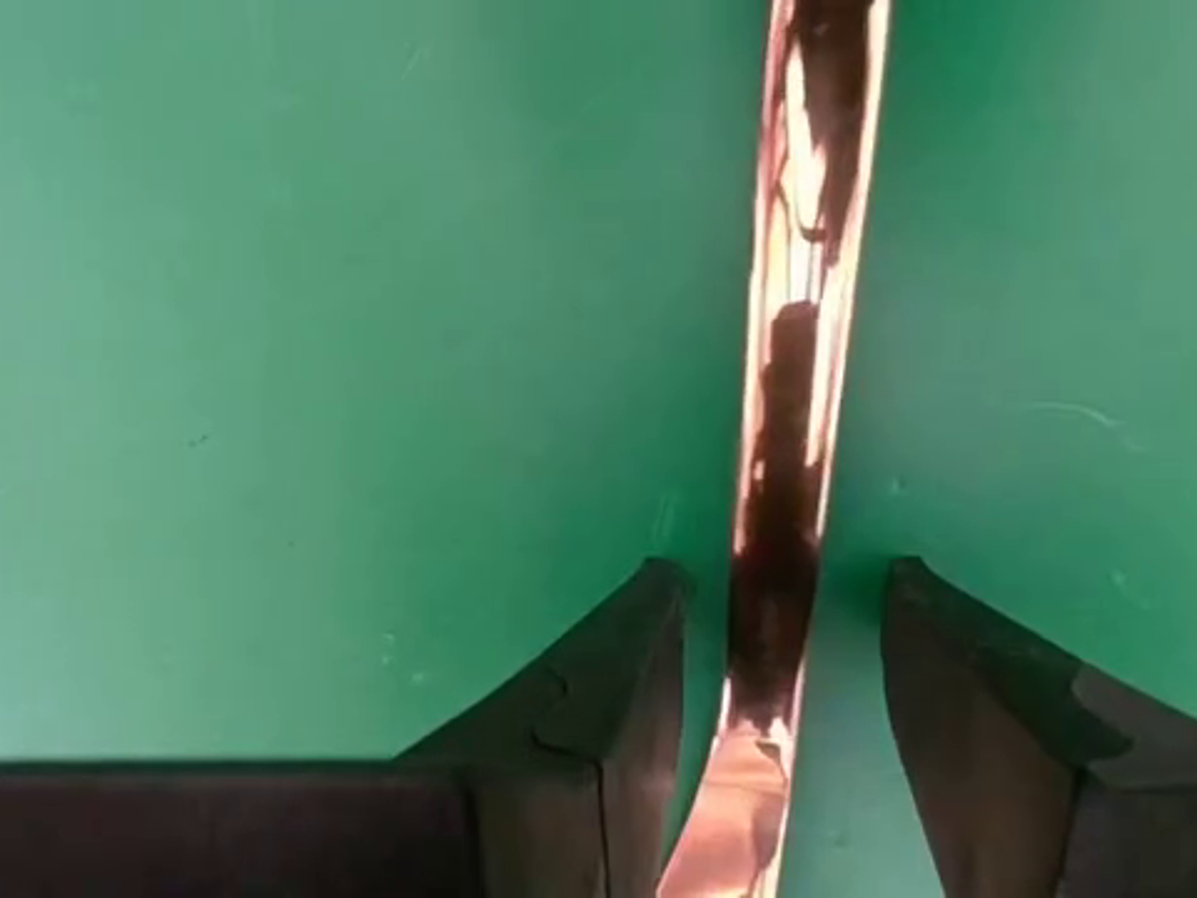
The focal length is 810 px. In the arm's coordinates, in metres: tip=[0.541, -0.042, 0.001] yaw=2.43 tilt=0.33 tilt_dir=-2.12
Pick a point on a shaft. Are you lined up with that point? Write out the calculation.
Shaft: pixel (781, 502)
Going straight down, the gripper lands at: (781, 589)
Gap right in the image: about 0.000 m
Gap up in the image: about 0.013 m
Image right, in the arm's axes = (cos(yaw), sin(yaw)) = (cos(2.43), sin(2.43)) = (-0.757, 0.653)
Image up, in the arm's axes = (-sin(yaw), cos(yaw)) = (-0.653, -0.757)
Move = gap right * image right + gap up * image up = 0.000 * (-0.757, 0.653) + 0.013 * (-0.653, -0.757) = (-0.008, -0.010) m
Target = tip + move = (0.541, -0.042) + (-0.008, -0.010) = (0.533, -0.052) m
Length of the move = sqrt((-0.008)^2 + (-0.010)^2) = 0.013 m
Lined up (within 0.02 m)? 0.013 < 0.02, so yes
